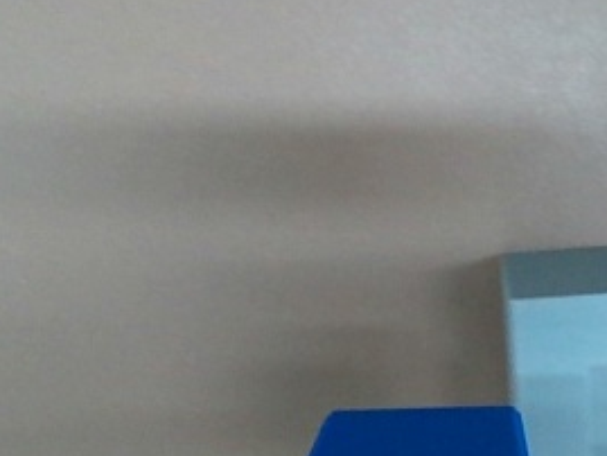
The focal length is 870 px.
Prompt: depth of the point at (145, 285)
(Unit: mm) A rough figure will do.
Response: roughly 333mm

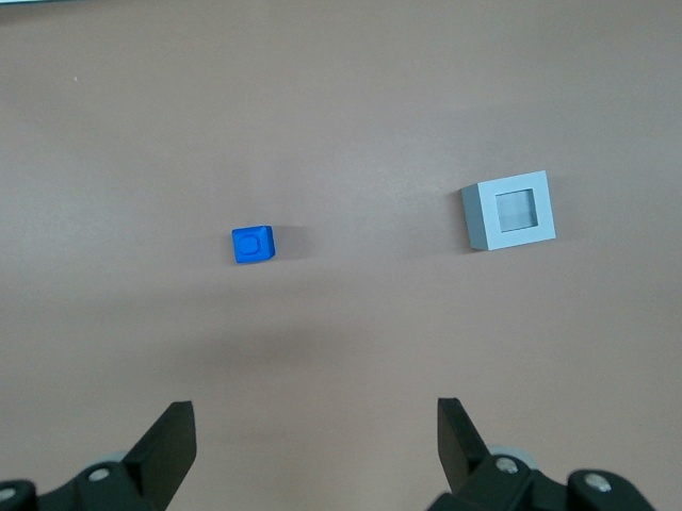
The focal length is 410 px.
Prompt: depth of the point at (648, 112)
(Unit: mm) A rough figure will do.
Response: roughly 602mm

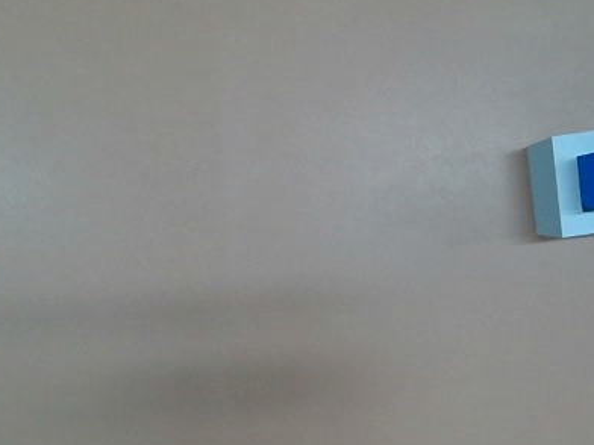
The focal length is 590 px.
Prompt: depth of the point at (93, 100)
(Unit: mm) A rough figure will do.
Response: roughly 625mm

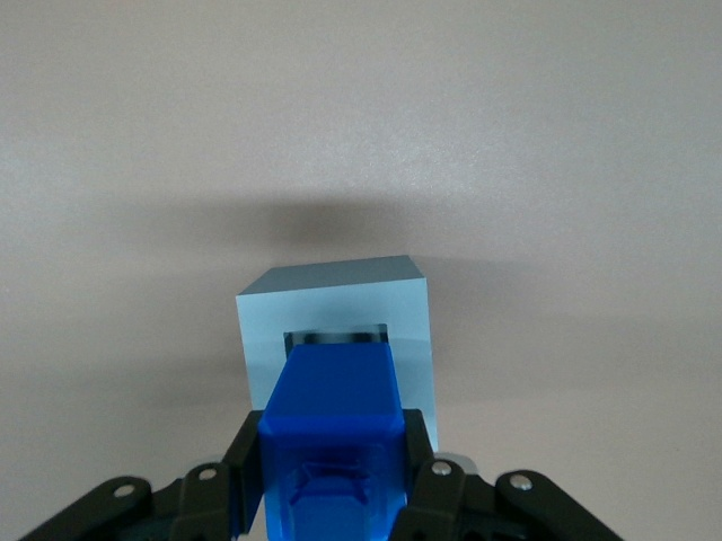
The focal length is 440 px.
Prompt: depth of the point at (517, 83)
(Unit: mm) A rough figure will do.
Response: roughly 265mm

